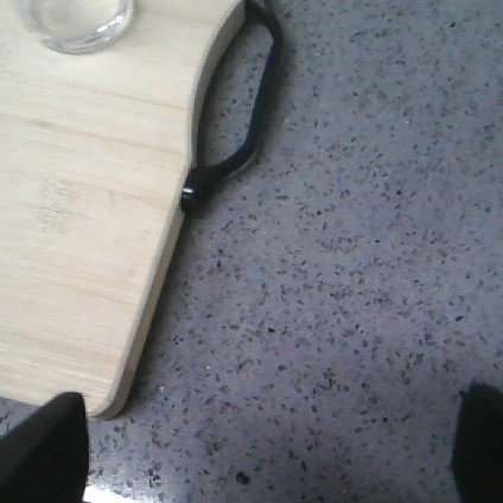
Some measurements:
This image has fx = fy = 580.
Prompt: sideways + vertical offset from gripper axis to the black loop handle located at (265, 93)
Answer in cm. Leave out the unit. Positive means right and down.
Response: (-0.4, -5.6)

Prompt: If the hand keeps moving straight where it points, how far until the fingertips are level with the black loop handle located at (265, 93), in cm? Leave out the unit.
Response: 14.8

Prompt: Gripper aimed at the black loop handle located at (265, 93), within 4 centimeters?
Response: no

